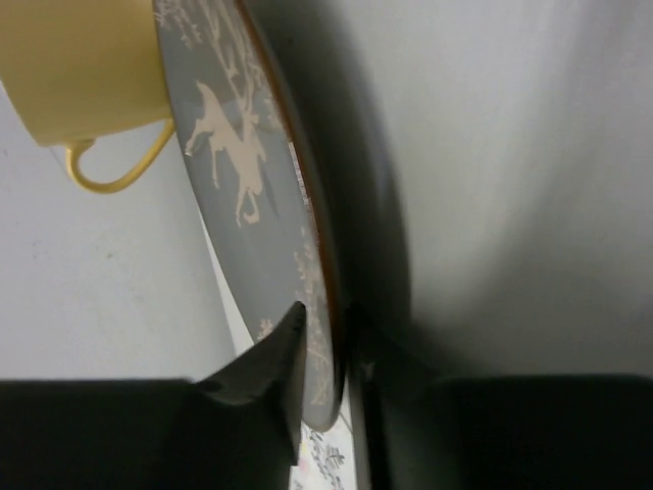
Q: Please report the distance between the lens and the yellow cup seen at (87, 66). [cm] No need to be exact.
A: 22 centimeters
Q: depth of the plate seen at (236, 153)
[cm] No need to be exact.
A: 20 centimeters
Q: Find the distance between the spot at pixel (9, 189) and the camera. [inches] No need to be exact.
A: 19 inches
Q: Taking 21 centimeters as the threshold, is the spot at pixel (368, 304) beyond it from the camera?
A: Nope
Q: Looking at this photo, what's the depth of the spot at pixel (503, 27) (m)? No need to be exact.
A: 0.06 meters
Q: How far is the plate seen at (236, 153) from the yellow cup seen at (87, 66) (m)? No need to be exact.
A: 0.10 meters
